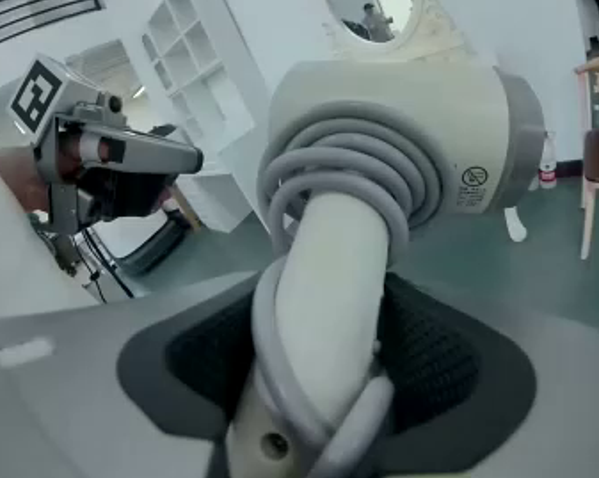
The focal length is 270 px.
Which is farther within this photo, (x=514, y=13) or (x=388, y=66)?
(x=514, y=13)

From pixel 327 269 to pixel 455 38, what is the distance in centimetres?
134.9

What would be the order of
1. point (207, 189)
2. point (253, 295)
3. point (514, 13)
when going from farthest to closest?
point (207, 189) → point (514, 13) → point (253, 295)

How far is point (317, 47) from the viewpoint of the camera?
1.306 metres

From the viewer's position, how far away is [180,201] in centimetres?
268.0

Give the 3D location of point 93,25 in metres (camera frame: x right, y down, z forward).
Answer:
(-2.875, -2.506, 2.366)

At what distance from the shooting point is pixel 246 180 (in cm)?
180.3

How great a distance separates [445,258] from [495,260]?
232 mm

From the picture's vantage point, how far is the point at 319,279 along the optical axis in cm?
8.2

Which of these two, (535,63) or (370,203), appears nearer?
(370,203)

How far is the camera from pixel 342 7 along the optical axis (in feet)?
3.408

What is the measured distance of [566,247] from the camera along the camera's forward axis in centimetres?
85.2

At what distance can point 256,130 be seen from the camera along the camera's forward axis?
1794mm

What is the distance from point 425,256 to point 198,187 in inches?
71.77

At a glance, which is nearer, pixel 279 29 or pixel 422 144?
pixel 422 144

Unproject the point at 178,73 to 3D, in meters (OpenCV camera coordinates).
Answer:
(-1.100, -1.348, 1.943)

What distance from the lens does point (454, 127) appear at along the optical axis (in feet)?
0.289

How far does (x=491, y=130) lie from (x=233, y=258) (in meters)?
2.158

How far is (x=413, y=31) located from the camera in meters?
0.924

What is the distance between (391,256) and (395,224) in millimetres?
13

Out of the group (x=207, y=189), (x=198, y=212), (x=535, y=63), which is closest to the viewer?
(x=535, y=63)

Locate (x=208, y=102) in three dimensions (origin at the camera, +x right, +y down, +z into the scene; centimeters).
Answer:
(-87.4, -120.7, 221.0)

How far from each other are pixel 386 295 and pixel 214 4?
6.967ft
